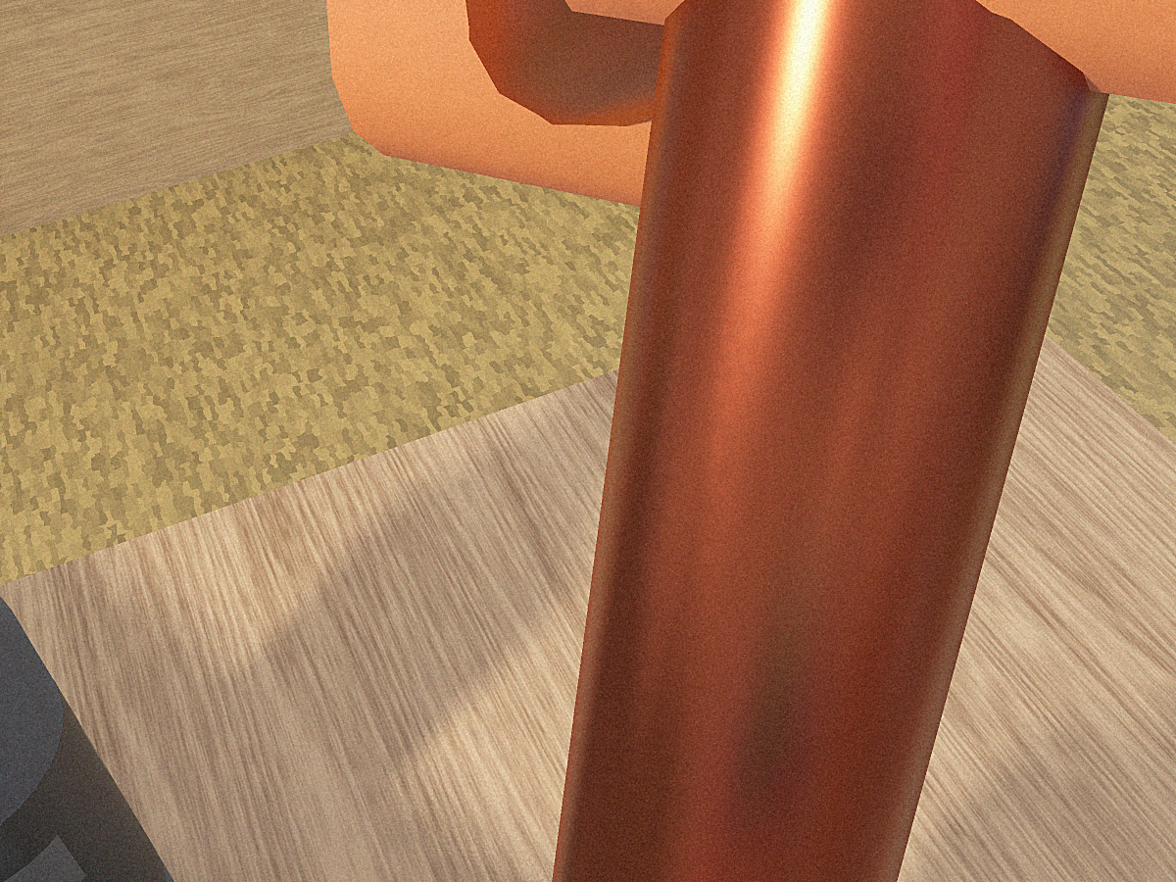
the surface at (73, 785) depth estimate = 38.4 cm
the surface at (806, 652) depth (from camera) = 19.0 cm
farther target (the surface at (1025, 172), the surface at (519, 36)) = the surface at (519, 36)
